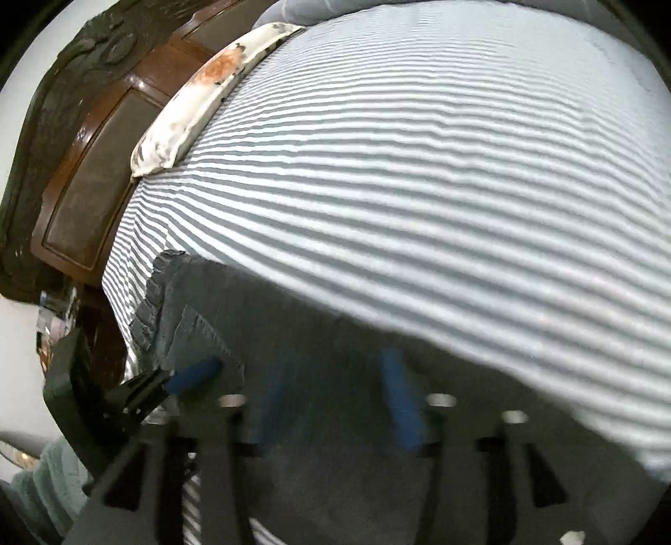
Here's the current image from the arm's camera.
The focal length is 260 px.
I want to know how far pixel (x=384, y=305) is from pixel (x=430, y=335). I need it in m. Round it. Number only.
0.04
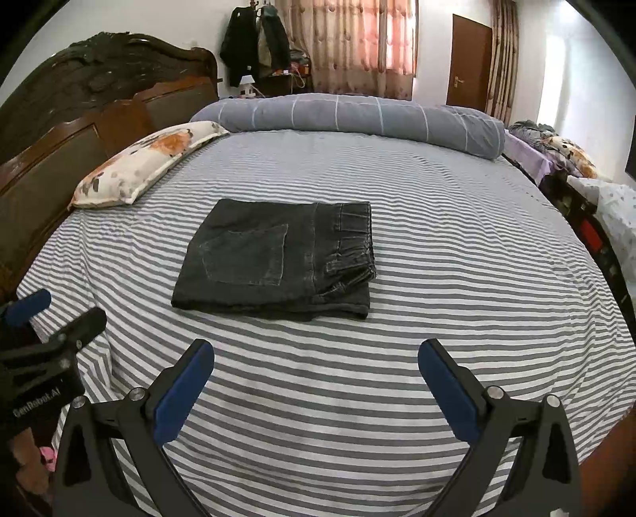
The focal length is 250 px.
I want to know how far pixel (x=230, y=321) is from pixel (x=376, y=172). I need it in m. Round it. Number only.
0.54
